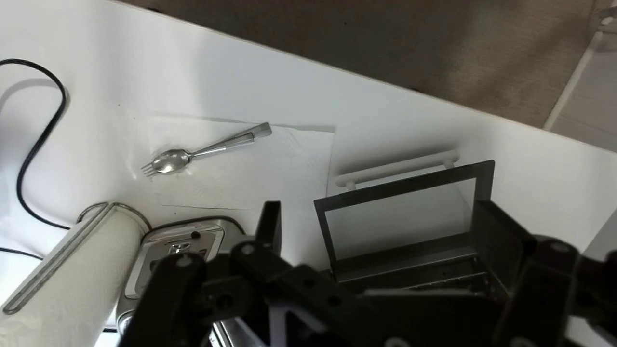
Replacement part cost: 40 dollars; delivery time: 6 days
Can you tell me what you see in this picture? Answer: A fork and a spoon lie together on a thin sheet on a white surface, with a toaster-like metal appliance, a pale cylinder, a black cord and an open dark-framed door with a light handle nearby, and dark gripper parts along the bottom.
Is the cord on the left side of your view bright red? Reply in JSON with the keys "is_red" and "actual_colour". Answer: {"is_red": false, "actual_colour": "black"}
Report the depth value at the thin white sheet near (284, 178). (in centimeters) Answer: 57.7
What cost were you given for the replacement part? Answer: 40 dollars
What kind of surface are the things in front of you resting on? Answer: They are on a smooth white tabletop.
